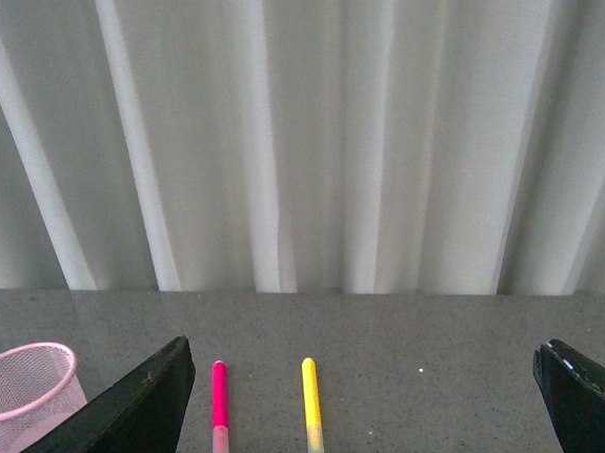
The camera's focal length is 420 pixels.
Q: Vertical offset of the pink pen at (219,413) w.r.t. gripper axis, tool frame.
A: Target offset 290 mm down.
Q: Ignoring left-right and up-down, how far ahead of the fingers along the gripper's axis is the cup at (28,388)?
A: About 205 mm along the axis.
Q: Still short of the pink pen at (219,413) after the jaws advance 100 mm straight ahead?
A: yes
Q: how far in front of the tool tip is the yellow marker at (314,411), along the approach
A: 222 mm from the fingertips.
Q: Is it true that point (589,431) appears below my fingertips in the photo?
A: Yes.
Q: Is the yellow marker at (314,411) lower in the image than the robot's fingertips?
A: Yes.
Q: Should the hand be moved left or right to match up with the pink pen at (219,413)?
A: Pretty sure it's left.
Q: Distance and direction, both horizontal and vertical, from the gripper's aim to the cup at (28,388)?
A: It needs 292 mm to the left and 240 mm down.
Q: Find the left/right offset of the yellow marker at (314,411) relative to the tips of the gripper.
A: Should be 19 mm to the left.
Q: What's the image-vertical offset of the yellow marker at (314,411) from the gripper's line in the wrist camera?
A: 289 mm down in the tool frame.
